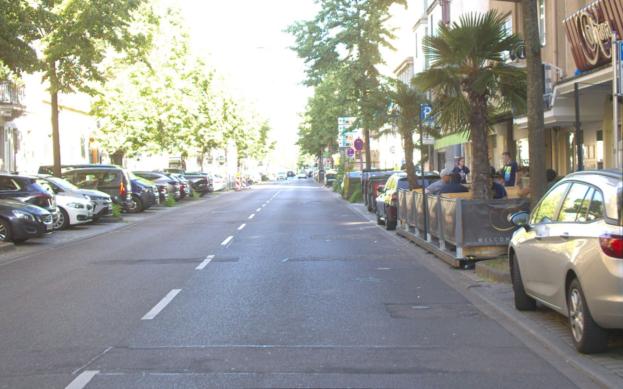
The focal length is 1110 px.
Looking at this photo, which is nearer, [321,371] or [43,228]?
[321,371]

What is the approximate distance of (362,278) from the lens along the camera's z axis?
15.5 metres

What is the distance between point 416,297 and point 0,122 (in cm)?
3537

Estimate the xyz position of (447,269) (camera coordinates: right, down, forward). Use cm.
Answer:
(207, 118, 1672)

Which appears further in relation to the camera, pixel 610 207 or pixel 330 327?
pixel 330 327

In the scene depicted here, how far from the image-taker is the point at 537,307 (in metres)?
11.6

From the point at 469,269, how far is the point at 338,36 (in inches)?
1477

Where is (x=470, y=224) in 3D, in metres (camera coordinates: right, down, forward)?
(2.40, 0.50, 16.57)

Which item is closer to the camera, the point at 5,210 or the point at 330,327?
the point at 330,327

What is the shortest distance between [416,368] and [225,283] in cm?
659

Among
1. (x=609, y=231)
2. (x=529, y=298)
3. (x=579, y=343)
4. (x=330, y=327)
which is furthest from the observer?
(x=529, y=298)

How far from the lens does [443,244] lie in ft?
63.3

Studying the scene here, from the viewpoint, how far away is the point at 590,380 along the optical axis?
819cm

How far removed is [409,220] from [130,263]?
9.55 m

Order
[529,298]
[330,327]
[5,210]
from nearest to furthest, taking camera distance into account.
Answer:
[330,327]
[529,298]
[5,210]

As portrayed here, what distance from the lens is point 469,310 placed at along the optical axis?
12109mm

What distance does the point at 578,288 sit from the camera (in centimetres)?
929

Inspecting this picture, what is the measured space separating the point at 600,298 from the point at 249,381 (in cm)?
290

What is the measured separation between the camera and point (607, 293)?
8.46 meters

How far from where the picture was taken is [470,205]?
54.3 ft

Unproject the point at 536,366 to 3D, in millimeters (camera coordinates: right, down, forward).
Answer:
(1757, 1350, 8596)

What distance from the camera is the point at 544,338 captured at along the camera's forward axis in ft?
33.0

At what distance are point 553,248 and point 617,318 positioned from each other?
63.8 inches
